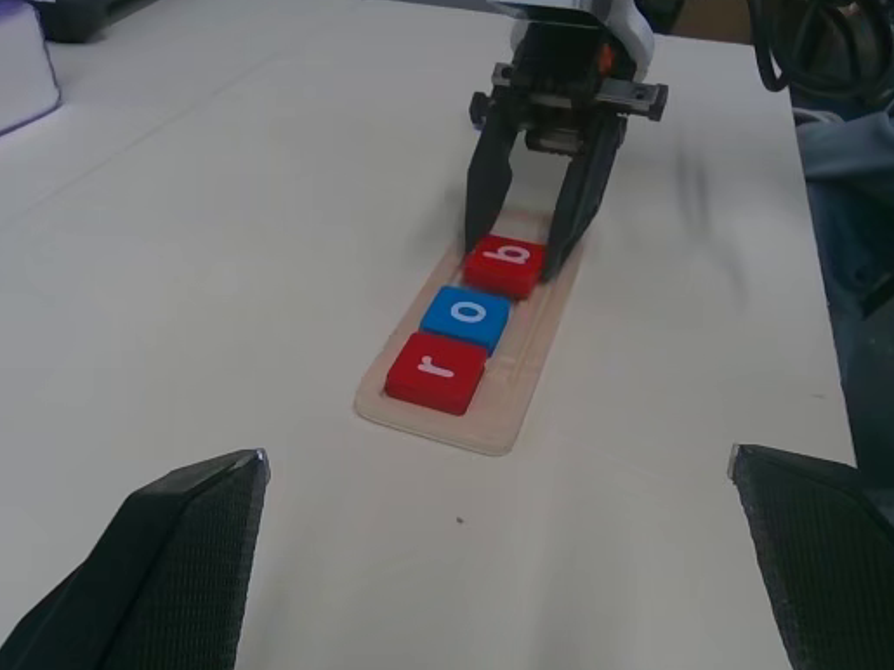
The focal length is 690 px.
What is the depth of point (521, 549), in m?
0.21
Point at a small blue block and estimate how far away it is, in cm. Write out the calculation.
Location: (469, 316)
Opposite edges: (433, 303), (503, 328)
Apparent span = sqrt((503 - 433)^2 + (328 - 303)^2) = 74 px
True span: about 3.1 cm
Distance = focal length * true span / apparent span = 690 * 3.1 / 74 = 28.9 cm
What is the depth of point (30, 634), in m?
0.06
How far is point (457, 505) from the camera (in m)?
0.22
